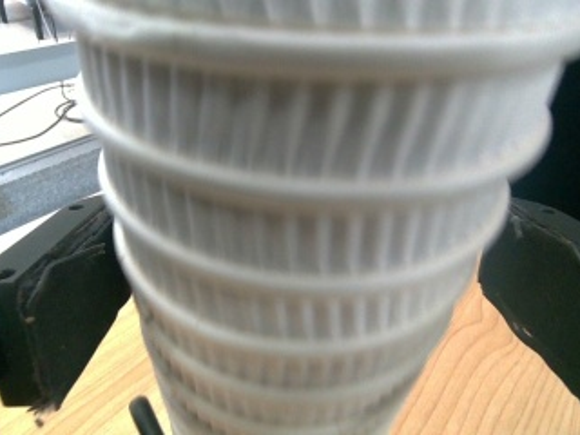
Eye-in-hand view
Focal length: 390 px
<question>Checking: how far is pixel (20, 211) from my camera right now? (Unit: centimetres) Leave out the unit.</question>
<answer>131.0</answer>
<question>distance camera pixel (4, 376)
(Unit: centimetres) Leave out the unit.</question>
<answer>6.4</answer>
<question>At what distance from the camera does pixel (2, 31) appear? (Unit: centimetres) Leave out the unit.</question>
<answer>217.4</answer>
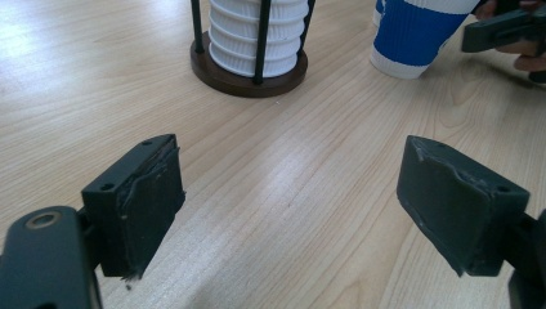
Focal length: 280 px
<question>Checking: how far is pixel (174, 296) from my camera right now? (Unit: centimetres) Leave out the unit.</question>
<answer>12.8</answer>
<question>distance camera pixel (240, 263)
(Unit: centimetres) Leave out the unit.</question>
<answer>14.2</answer>
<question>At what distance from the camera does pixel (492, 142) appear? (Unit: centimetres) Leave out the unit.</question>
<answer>23.8</answer>
